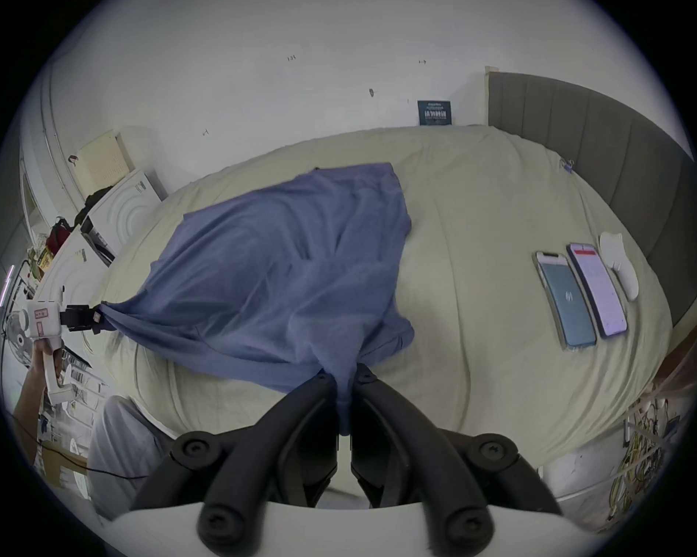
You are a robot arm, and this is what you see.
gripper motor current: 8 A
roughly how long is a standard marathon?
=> A marathon is about 42.2 km long.
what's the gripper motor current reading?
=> The gripper motor current is 8 A.
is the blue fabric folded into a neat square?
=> No, it's spread out and wrinkled.
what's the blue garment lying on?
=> a bed with a pale greenish sheet
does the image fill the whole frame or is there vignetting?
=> There's heavy vignetting, with the corners blacked out by the fisheye lens.
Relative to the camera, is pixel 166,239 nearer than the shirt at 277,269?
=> No
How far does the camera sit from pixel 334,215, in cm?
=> 30.4 centimetres
